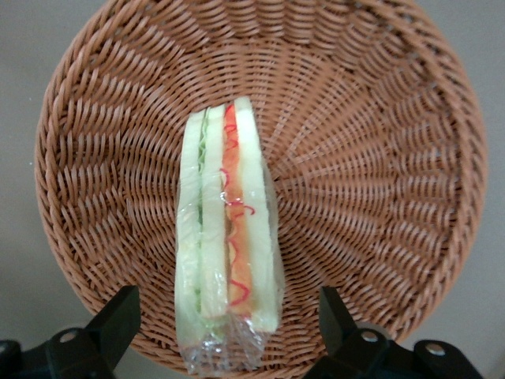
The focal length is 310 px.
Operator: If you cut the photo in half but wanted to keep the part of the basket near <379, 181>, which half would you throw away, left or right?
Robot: Left.
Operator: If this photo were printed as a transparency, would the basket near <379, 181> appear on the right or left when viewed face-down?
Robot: Left.
